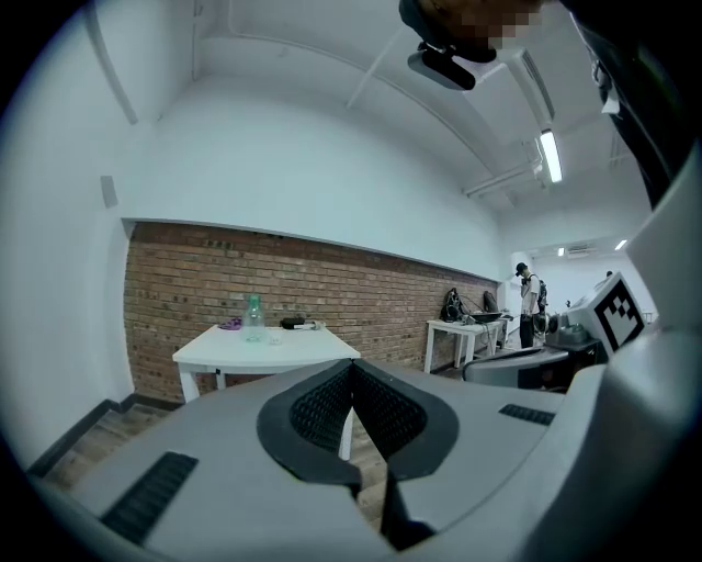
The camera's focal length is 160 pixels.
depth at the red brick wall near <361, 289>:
1317 mm
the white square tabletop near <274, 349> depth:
589 mm
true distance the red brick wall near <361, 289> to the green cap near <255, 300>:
814 mm
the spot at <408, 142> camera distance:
1408 mm
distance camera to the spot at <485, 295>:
2286 mm
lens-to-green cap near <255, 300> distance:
700 mm
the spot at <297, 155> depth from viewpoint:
963 mm
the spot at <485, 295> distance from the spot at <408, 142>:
2531 mm
